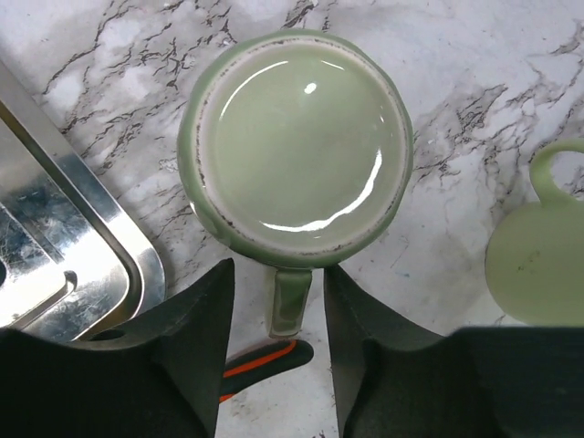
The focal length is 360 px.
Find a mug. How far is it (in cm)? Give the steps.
Position in the image: (295, 136)
Edges: (232, 48), (357, 251)
Size in pixels = √((357 − 232)² + (251 − 48)²) = 238 px
Physical size ≈ 7.6 cm
Depth = focal length × physical size ÷ size in pixels = 360 × 7.6 ÷ 238 = 11.5 cm
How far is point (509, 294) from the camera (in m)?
0.214
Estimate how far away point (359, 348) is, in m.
0.068
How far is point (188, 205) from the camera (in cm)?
19.4
